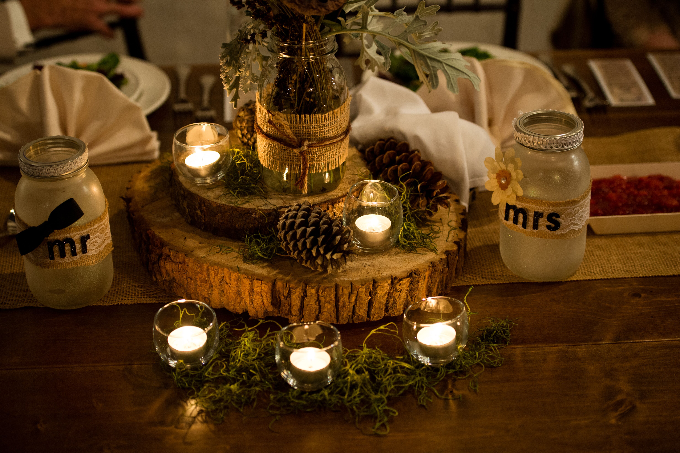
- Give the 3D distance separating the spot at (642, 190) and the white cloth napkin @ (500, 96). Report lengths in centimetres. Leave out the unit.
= 23.2
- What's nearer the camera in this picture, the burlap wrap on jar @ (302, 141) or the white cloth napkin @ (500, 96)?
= burlap wrap on jar
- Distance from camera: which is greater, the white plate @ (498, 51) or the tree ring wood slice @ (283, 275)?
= white plate
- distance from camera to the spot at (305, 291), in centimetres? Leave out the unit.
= 98.8
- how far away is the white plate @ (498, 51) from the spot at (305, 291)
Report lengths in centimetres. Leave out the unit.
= 63.4
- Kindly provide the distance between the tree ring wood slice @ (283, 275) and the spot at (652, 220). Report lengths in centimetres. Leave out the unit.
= 44.5
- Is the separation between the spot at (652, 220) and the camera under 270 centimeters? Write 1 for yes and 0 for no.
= 1
